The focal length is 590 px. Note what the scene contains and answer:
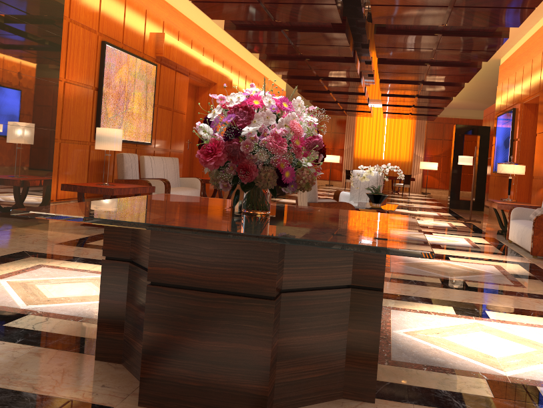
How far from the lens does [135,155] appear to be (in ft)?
29.9

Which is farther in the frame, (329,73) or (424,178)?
(424,178)

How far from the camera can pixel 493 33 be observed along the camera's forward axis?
951 cm

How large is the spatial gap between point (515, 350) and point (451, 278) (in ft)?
7.46

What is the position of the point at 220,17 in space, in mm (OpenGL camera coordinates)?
(-829, 3034, -9434)

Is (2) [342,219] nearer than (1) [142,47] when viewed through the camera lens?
Yes

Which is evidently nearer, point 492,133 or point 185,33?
point 185,33

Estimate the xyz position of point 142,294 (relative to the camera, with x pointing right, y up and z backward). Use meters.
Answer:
(-0.57, -0.40, -2.65)

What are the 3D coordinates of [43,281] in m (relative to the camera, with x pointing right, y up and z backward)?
(-1.68, -0.57, -4.38)

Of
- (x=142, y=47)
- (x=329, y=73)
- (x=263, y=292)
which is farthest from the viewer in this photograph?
(x=329, y=73)

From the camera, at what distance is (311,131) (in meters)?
2.81

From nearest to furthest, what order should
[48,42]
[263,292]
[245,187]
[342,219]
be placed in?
[263,292] < [245,187] < [342,219] < [48,42]

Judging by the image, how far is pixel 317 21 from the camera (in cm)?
925

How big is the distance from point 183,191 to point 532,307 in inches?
267

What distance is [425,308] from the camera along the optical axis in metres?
4.48

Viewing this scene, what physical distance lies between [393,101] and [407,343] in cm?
1672

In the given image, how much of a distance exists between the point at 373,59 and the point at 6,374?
620 inches

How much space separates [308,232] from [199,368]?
2.23 ft

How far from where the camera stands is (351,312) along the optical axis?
2608 millimetres

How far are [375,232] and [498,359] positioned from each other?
1.44m

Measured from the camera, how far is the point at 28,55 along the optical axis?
6.78 metres

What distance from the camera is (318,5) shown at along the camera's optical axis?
328 inches

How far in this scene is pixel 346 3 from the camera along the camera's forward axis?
11.2 m
